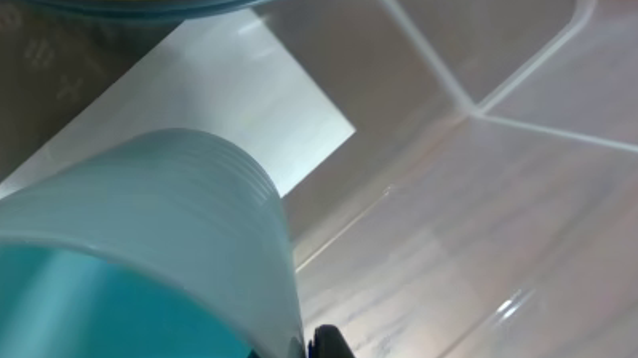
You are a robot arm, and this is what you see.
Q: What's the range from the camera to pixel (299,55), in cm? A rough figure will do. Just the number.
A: 19
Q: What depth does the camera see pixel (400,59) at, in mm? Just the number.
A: 204
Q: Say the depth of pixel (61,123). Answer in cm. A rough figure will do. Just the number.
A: 18
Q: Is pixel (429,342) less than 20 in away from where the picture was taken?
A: Yes.
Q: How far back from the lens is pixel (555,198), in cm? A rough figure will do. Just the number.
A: 23
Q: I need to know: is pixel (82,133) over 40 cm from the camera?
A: No.
